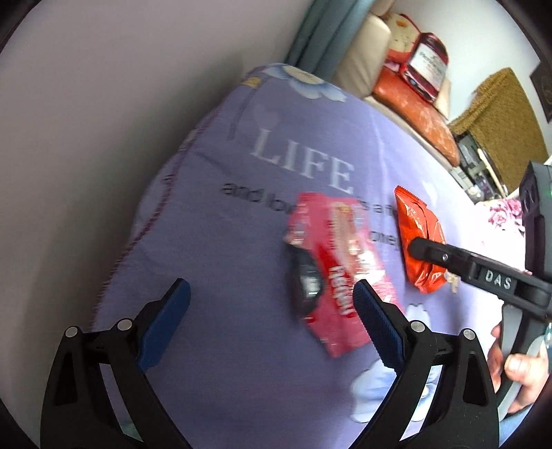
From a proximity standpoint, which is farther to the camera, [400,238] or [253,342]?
[400,238]

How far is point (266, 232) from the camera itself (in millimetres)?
153

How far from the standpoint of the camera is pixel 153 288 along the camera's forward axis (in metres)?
0.11

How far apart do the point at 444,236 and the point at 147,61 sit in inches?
16.08

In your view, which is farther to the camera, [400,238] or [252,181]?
[400,238]

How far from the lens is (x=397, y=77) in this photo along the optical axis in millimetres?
759

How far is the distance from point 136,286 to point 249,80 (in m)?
0.25

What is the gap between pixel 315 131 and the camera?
0.21 m

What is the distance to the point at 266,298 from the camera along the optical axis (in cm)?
13.5

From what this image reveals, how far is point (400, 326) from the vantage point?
6.7 cm

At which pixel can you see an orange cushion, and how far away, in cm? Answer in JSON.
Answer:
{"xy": [414, 111], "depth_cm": 68.5}

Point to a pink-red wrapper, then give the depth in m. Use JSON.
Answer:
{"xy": [342, 276], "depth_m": 0.146}

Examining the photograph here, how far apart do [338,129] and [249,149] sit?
124 mm

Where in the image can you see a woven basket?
(500, 114)

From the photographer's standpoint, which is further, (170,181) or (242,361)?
(170,181)

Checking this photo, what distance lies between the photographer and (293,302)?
0.14 meters

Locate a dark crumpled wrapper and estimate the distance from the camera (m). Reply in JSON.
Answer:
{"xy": [307, 283], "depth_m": 0.137}

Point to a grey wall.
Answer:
(104, 121)

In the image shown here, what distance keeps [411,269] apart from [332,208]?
0.324 feet

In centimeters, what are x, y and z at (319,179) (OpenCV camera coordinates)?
(4.6, -4.2, 19.0)

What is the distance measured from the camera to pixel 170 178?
14.6cm

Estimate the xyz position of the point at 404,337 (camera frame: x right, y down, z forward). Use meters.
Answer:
(0.052, 0.043, 0.061)
